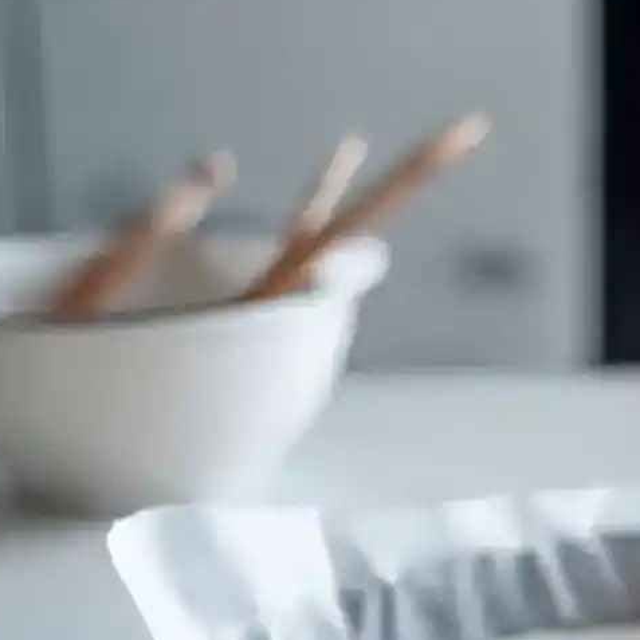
**Question:** Give me the range from the camera to the wooden spoon @ (370, 203). Give it in m.
**Answer:** Roughly 0.99 metres from the viewpoint.

